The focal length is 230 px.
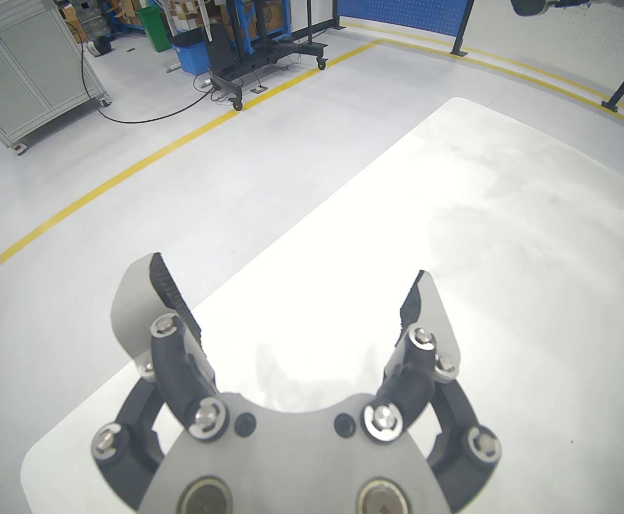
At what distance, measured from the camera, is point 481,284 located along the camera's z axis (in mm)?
295

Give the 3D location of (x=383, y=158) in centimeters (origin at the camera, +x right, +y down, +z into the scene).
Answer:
(15.8, -19.0, 42.7)

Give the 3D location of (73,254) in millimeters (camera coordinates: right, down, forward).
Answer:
(-1181, -36, 1165)

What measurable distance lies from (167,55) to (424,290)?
405.0 cm

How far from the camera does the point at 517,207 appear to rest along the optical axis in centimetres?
36.0

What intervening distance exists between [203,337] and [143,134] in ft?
6.969

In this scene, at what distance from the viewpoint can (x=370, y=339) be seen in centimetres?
26.4

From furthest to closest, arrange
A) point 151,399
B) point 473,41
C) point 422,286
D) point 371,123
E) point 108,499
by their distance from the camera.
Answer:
1. point 473,41
2. point 371,123
3. point 108,499
4. point 422,286
5. point 151,399

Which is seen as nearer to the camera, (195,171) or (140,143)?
(195,171)

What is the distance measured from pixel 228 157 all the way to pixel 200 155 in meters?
0.210

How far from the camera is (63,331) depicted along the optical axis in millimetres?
942

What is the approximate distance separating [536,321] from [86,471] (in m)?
0.527

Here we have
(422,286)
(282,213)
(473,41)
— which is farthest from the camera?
(473,41)

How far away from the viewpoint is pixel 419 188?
38.6cm

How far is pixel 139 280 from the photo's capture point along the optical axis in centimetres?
9.7

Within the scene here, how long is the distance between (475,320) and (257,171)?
1.356m

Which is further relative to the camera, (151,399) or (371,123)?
(371,123)

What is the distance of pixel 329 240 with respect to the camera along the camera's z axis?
13.25 inches

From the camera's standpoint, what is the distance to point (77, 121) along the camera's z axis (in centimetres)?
201.0

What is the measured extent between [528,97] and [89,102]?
4054mm

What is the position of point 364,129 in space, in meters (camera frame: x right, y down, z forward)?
(0.444, -0.877, 1.531)

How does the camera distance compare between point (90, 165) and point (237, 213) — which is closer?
point (237, 213)

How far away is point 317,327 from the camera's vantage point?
0.273 m
